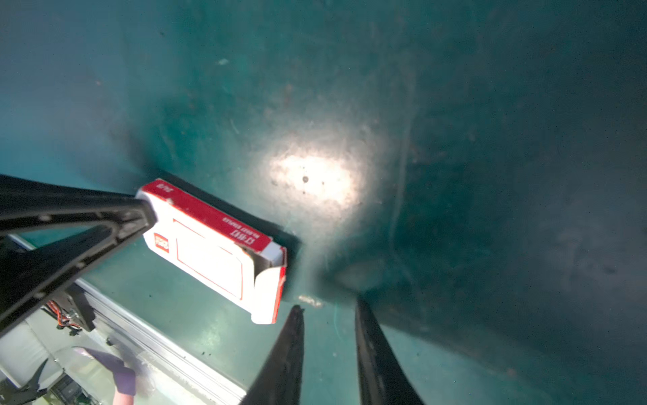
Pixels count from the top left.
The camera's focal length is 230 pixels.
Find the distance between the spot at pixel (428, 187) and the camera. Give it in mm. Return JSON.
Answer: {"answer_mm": 66}
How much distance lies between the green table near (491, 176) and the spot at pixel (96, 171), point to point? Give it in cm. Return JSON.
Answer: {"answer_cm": 20.0}
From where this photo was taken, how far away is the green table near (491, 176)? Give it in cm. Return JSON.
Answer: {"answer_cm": 5.9}
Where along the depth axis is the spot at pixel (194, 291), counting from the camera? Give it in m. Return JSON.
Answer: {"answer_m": 0.148}
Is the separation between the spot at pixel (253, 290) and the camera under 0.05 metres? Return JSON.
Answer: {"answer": false}
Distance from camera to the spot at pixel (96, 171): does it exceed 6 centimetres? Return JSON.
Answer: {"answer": true}
